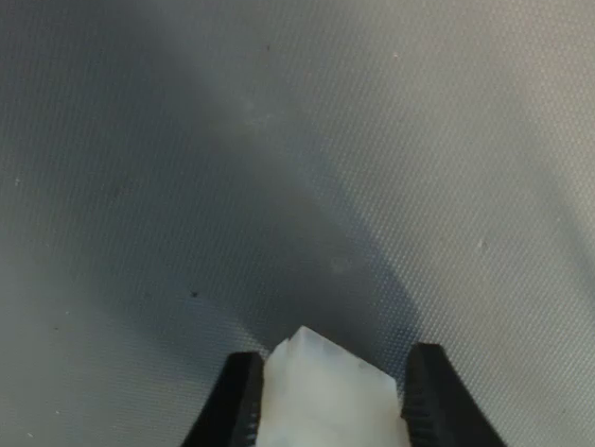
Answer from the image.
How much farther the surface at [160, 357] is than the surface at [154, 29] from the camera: 0.026 meters.
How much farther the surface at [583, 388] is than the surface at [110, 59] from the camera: 0.021 meters.
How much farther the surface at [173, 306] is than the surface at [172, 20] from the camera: 0.022 meters.
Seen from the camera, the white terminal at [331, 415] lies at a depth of 0.110 meters.
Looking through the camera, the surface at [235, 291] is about 0.121 meters away.
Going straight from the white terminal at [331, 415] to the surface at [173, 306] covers 0.037 meters.
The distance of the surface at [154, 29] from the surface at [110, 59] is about 0.009 meters.
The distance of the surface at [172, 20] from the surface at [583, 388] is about 0.101 meters.
